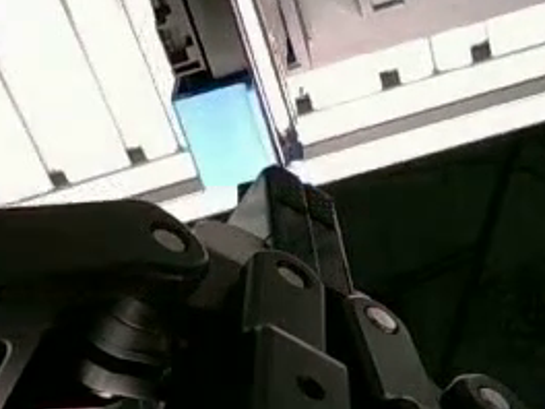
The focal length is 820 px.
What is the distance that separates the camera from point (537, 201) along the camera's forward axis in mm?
1335

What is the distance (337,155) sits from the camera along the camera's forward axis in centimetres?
38.2

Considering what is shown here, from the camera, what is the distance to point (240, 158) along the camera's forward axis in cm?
20.6

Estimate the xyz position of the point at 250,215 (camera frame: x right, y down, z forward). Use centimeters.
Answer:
(-0.4, 0.2, 15.6)

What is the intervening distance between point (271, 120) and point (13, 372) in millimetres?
122

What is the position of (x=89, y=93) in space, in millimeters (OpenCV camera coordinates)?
(-81, -48, 364)

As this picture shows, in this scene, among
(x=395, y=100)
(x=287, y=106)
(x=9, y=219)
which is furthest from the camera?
(x=395, y=100)

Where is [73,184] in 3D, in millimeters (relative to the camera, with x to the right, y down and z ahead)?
(-95, -9, 387)

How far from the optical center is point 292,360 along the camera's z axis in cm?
9.7

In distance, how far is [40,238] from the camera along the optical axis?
0.10 meters

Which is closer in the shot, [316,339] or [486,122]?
[316,339]

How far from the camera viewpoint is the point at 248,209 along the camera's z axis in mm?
158

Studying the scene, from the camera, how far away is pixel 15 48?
0.35 meters

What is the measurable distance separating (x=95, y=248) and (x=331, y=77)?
271mm

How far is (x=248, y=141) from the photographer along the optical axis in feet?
0.67

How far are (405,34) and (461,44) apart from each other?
1.10 inches

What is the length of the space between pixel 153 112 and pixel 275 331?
27.9 centimetres

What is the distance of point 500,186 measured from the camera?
4.328 ft

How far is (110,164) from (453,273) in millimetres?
1090

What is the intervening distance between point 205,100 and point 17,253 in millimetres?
109

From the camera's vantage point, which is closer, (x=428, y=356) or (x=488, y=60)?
(x=488, y=60)

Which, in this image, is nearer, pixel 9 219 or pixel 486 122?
pixel 9 219

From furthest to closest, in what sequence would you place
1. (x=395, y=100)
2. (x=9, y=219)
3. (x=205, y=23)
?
(x=395, y=100)
(x=205, y=23)
(x=9, y=219)
